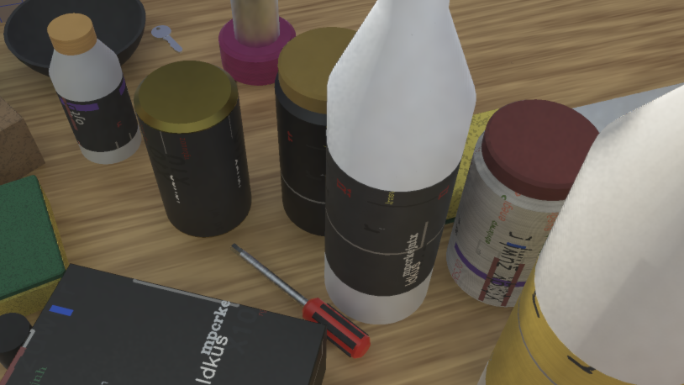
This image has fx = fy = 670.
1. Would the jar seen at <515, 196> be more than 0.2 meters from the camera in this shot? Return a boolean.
True
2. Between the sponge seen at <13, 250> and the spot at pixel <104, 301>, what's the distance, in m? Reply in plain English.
My estimate is 0.102 meters.
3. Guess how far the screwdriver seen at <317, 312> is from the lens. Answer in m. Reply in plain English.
Roughly 0.451 meters.
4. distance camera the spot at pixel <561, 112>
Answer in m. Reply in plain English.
It's roughly 0.404 meters from the lens.
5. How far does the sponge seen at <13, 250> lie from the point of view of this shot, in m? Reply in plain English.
It's roughly 0.455 meters from the lens.
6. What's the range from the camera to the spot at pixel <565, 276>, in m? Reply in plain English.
Its depth is about 0.274 meters.
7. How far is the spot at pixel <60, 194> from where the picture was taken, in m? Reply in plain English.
That's 0.528 meters.
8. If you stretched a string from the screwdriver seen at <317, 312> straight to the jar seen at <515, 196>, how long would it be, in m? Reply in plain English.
0.155 meters
